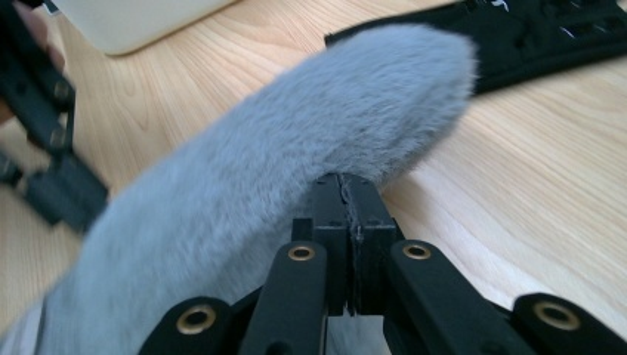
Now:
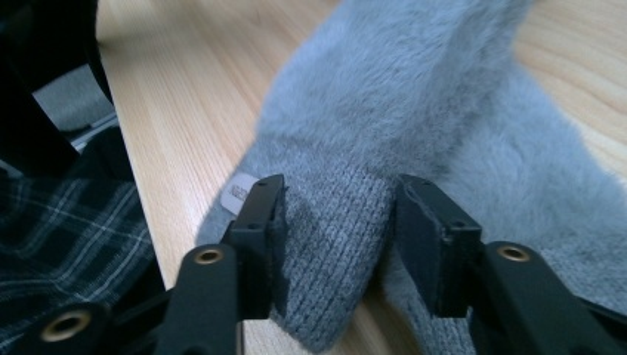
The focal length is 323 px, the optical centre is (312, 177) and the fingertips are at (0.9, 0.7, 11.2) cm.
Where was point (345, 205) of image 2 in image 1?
out of view
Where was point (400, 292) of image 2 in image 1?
out of view
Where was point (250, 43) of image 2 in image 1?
[132, 153]
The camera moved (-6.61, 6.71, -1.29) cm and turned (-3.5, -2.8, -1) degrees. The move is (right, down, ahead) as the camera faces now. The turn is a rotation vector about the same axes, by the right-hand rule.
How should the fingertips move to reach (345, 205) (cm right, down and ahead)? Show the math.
Match in image 1: out of view, so can't triangulate
Depth by eye: about 10.2 cm
Right of the camera = (x - centre x) * depth / focal length = (345 - 312) * 10.2 / 323 = 1.0 cm
Down from the camera = (y - centre y) * depth / focal length = (205 - 177) * 10.2 / 323 = 0.9 cm
From the fingertips = (right, down, depth) - fingertips = (1.0, 0.9, 10.2) - (0.9, 0.7, 11.2) = (0.1, 0.2, -1.0) cm
Would closing now pinch that exact spot? yes
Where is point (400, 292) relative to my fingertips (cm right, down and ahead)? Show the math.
Match in image 1: out of view, so can't triangulate
Depth by eye: about 10.8 cm
Right of the camera = (x - centre x) * depth / focal length = (400 - 312) * 10.8 / 323 = 2.9 cm
Down from the camera = (y - centre y) * depth / focal length = (292 - 177) * 10.8 / 323 = 3.8 cm
From the fingertips = (right, down, depth) - fingertips = (2.9, 3.8, 10.8) - (0.9, 0.7, 11.2) = (2.0, 3.1, -0.4) cm
Would closing now pinch that exact spot? no
